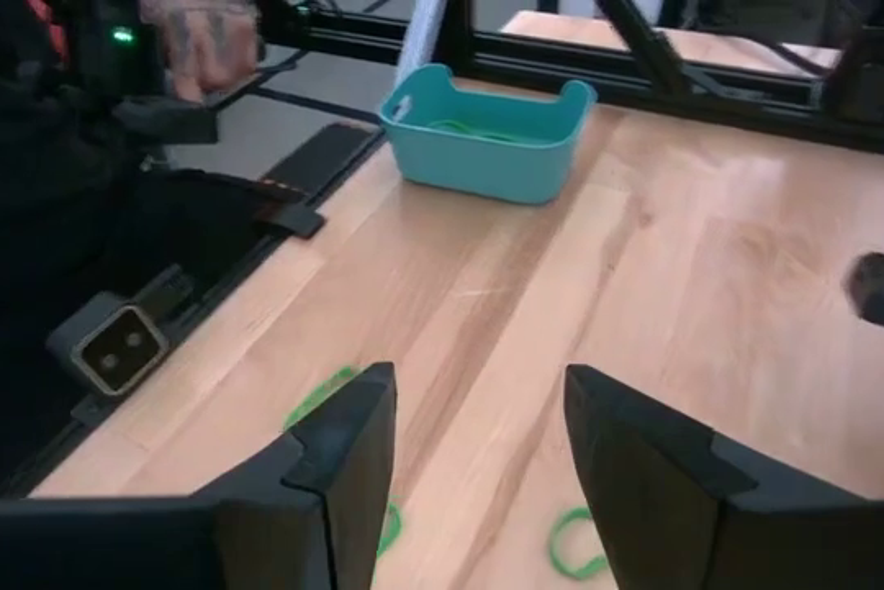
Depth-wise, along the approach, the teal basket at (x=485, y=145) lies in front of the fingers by 291 mm.
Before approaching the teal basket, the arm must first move 28 mm to the right and 25 mm up.
